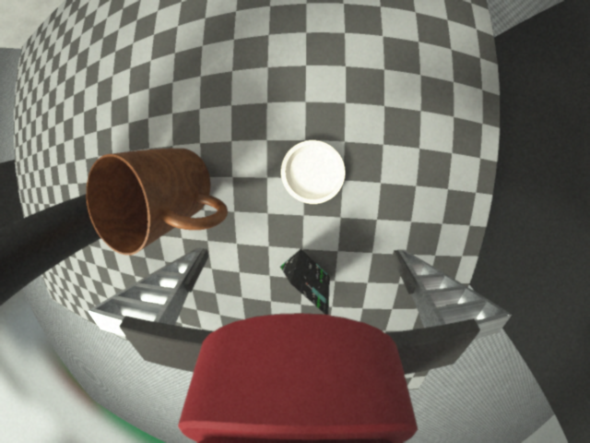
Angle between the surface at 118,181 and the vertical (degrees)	1
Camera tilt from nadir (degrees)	20
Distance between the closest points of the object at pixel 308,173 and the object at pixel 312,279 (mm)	53
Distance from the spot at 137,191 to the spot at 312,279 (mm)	211
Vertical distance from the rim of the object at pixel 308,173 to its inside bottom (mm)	8
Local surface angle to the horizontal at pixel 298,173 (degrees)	0
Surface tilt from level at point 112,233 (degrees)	89
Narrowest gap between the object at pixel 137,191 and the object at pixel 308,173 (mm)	57
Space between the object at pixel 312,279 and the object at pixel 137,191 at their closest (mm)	75
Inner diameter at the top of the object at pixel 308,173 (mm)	52
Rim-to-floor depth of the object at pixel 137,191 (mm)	101
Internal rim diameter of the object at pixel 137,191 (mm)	82
